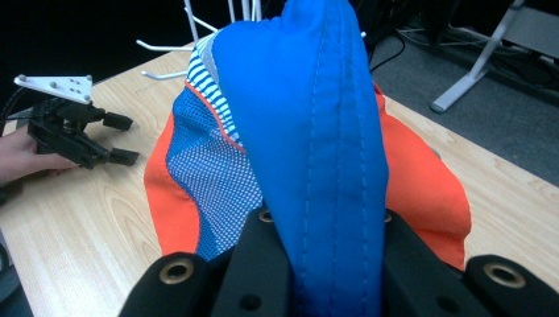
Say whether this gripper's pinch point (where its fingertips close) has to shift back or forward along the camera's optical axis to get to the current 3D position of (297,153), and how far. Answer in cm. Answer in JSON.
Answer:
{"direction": "back", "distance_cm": 4.2}

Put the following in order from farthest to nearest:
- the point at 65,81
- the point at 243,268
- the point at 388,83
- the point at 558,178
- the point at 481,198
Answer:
the point at 388,83
the point at 558,178
the point at 481,198
the point at 65,81
the point at 243,268

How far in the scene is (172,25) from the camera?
51.75 inches

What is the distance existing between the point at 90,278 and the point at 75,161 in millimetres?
151

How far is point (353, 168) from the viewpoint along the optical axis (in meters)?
0.068

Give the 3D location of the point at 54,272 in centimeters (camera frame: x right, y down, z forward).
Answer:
(-26.9, 13.7, 34.1)

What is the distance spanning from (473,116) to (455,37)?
0.806m

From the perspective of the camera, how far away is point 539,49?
4.257 feet

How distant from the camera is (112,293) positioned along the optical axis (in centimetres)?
32.8

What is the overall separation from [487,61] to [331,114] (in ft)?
5.949

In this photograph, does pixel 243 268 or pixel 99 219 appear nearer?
pixel 243 268

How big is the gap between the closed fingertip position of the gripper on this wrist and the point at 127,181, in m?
0.391

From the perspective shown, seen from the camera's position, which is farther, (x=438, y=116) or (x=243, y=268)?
(x=438, y=116)

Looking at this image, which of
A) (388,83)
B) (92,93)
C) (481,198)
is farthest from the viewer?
(388,83)

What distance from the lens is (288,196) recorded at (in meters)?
0.070

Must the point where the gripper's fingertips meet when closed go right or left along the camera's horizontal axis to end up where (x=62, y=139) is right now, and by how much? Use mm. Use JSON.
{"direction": "left", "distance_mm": 290}

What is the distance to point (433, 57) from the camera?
5.729 ft

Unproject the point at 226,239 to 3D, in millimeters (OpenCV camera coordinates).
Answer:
(-23, 35, 122)

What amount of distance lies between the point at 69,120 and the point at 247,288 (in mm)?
435

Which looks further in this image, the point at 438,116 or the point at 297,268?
the point at 438,116

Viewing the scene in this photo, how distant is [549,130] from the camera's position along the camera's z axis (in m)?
1.344

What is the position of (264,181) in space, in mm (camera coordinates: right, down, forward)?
(-4, 6, 76)

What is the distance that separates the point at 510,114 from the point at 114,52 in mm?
2009

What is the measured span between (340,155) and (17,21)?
1.629m

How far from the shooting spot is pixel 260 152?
0.078 m

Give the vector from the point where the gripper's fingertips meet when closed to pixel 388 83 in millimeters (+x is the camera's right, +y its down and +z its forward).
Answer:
(598, -418, 1475)

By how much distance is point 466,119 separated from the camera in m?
1.386
